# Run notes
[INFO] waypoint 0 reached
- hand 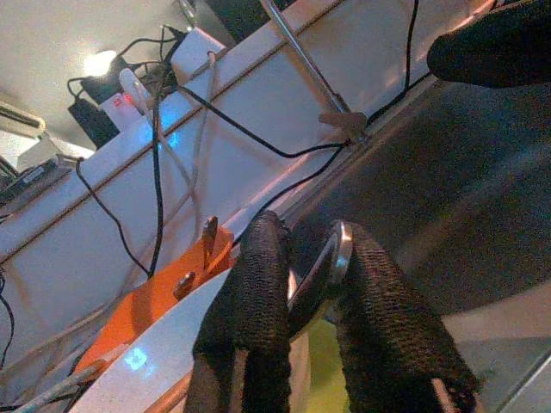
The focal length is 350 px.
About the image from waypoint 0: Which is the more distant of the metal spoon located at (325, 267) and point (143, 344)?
point (143, 344)
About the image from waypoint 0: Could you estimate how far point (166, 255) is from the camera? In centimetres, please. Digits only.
51.4
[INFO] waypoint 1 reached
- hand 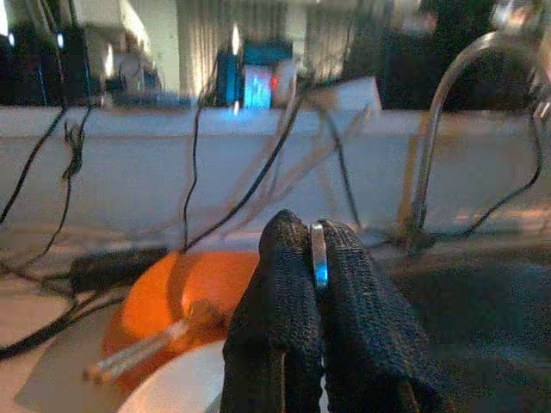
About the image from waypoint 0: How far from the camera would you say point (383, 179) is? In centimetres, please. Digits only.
50.2
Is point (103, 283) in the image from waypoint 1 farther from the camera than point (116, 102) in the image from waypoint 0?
no
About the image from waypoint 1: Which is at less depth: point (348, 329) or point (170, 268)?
point (348, 329)
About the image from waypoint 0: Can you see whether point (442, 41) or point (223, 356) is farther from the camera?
point (442, 41)
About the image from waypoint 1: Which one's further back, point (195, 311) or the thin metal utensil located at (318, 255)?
point (195, 311)
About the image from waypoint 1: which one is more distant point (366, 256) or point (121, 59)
point (121, 59)
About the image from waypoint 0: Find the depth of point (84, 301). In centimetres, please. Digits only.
49.4
